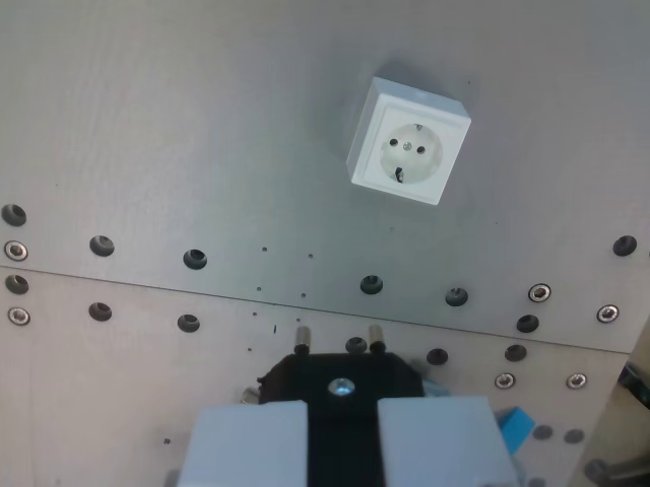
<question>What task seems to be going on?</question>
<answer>The gripper seems to be approaching a power socket on a metal surface, perhaps to pick it up or plug something in.</answer>
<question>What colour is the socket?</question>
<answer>The socket is white.</answer>
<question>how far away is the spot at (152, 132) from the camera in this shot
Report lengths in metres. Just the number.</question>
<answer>0.432</answer>
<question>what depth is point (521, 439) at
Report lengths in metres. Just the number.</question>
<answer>0.549</answer>
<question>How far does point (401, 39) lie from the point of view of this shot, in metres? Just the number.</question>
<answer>0.404</answer>
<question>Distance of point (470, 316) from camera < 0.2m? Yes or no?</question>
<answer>No.</answer>
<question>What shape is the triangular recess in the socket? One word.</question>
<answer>Round</answer>
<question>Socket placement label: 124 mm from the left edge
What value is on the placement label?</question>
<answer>124 mm</answer>
